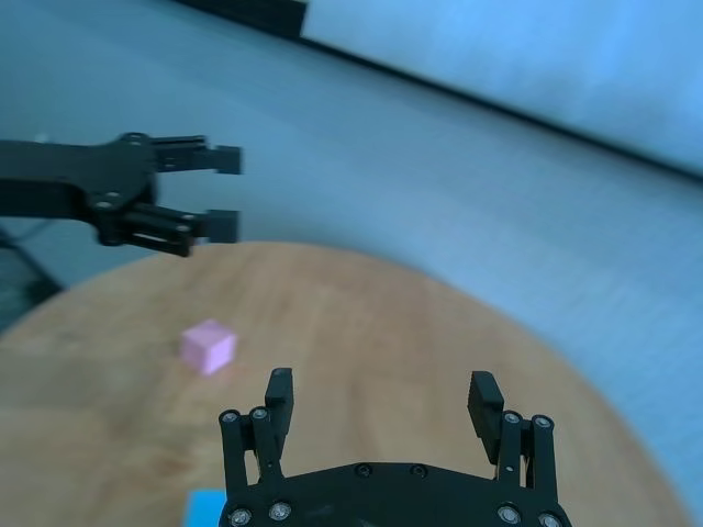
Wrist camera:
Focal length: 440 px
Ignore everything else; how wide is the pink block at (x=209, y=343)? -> Probably around 0.046 meters.
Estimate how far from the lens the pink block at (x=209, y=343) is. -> It's about 0.357 meters away.
